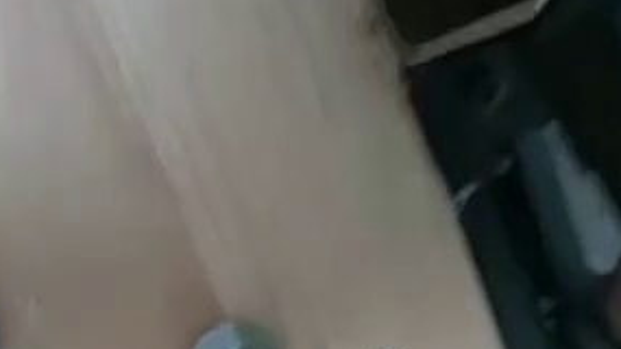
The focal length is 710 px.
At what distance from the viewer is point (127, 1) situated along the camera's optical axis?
0.119 m

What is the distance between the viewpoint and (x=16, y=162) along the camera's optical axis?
115 mm

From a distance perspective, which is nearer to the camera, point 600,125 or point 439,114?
point 600,125

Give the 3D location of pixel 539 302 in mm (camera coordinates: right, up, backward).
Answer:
(41, -24, -135)

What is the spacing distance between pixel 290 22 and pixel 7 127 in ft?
0.168

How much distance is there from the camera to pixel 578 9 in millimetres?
81

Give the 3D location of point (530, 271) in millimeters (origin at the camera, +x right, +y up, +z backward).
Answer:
(39, -18, -135)

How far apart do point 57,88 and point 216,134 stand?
1.11 inches

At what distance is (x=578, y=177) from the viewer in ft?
0.436

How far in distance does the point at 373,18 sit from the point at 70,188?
5.9 centimetres

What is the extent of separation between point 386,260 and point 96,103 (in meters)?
0.058

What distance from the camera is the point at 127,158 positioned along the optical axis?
0.119m

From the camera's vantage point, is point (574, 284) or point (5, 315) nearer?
point (5, 315)

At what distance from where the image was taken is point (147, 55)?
0.392 feet

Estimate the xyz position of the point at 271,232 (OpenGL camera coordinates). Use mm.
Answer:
(-7, -10, -124)

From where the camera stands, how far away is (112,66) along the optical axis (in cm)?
11.8

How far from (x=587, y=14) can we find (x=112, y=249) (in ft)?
0.257

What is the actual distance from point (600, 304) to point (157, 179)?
0.084 meters

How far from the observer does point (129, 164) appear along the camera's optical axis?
119mm

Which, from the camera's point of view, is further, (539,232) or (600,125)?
(539,232)

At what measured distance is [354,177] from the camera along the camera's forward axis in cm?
12.7
